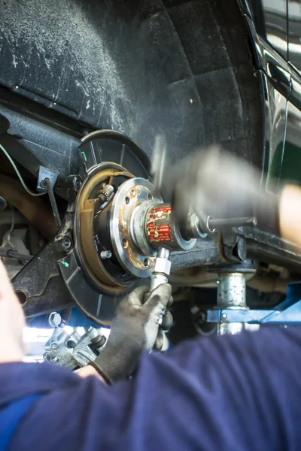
Q1. How far should the jaws open to grab the work glove located at [219, 189]?
Options: 0.2 m | 0.1 m
A1. 0.1 m

Q2. How far is the work glove located at [219, 189] from me, looking through this camera?
Options: 1.8 m | 1.1 m
A2. 1.1 m

Q3. Let me know the depth of the jack stand located at [232, 294].
Options: 0.9 m | 1.4 m | 2.2 m
A3. 1.4 m

